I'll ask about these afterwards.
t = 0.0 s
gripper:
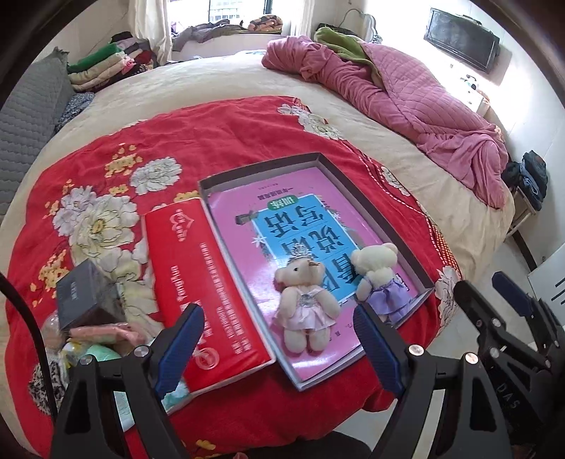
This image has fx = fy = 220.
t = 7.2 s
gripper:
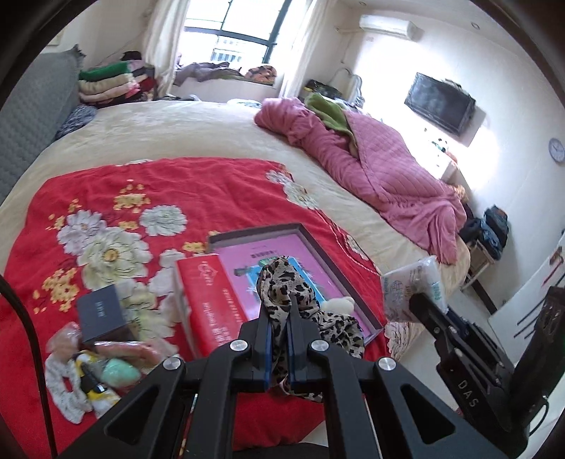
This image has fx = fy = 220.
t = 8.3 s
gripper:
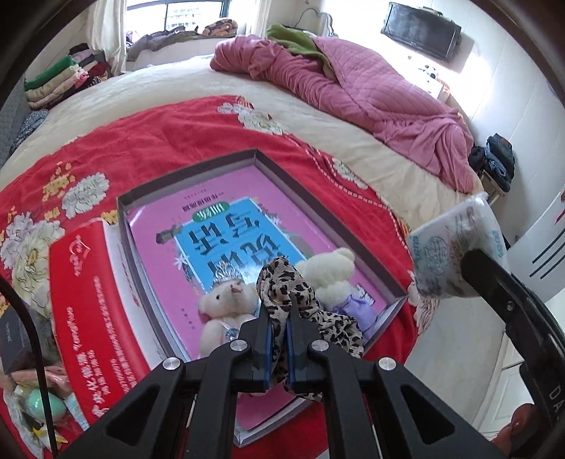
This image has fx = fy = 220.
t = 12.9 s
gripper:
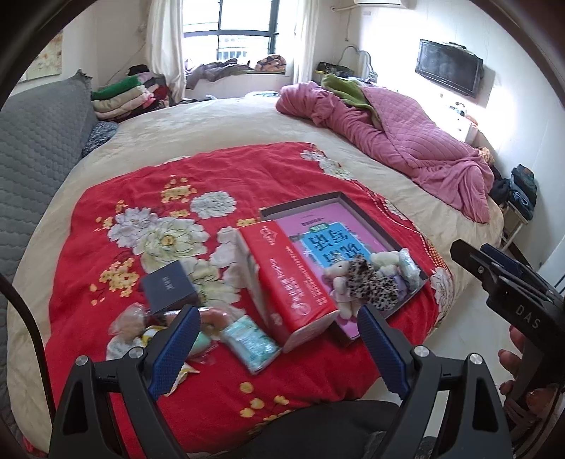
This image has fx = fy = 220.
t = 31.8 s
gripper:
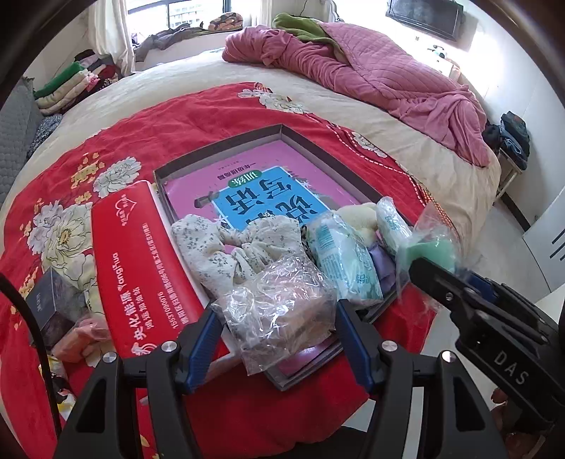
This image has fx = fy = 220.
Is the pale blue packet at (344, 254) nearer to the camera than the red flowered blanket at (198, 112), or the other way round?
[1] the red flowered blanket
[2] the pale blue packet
2
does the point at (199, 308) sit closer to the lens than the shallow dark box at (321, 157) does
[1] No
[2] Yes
2
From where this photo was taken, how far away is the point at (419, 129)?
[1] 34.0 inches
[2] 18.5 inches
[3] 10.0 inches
2
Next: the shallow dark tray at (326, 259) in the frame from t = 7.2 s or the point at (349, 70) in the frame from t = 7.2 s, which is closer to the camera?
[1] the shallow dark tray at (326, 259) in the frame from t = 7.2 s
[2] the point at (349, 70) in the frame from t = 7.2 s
1
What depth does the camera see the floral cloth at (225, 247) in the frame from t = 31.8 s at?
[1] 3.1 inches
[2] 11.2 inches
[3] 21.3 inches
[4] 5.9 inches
4
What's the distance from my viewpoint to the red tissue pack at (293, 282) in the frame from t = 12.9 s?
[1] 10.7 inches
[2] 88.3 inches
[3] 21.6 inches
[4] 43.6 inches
1
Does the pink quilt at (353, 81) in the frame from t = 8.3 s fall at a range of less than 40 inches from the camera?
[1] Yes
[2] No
1
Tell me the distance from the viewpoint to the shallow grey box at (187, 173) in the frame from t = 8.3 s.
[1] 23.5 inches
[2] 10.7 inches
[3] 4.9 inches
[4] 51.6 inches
2
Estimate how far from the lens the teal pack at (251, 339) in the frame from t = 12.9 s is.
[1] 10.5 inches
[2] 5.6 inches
1
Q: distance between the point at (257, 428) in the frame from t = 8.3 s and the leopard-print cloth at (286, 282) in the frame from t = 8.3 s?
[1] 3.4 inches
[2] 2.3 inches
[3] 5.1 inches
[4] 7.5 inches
3
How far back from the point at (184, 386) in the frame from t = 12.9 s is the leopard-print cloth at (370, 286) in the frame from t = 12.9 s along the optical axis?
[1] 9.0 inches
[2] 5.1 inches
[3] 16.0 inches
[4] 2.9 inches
4
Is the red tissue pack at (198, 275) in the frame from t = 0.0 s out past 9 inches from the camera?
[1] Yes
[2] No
2
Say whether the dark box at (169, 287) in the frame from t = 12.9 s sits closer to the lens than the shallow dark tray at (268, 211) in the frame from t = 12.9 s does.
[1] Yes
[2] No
1
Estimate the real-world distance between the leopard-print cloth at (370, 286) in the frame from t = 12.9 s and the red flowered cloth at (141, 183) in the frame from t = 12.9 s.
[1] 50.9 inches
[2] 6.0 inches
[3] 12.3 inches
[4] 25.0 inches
4
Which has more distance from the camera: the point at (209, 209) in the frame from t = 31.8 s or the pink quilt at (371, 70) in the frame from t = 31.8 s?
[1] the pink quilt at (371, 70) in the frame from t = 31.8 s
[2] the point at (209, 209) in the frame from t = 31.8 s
1
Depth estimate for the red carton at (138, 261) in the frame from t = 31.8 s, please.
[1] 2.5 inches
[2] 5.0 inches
2
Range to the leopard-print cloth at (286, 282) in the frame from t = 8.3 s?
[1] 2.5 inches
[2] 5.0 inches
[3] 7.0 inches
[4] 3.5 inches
2
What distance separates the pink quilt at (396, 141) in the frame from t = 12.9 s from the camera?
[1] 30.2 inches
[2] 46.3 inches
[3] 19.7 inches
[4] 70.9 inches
1
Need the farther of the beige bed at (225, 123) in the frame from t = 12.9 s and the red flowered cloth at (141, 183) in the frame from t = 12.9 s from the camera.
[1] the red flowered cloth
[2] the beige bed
2
